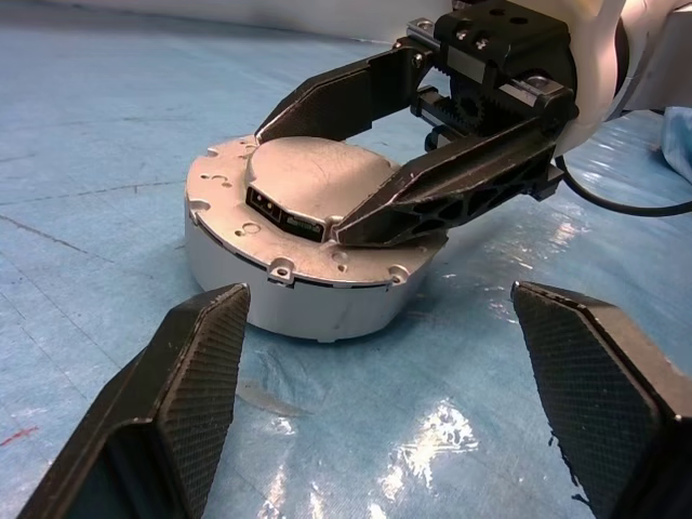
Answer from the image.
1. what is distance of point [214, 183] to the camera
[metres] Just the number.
0.142
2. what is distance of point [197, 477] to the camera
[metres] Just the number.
0.071
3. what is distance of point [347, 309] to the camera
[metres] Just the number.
0.127
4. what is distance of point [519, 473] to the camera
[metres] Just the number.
0.116
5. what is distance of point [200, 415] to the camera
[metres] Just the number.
0.072
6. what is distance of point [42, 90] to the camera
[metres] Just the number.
0.256
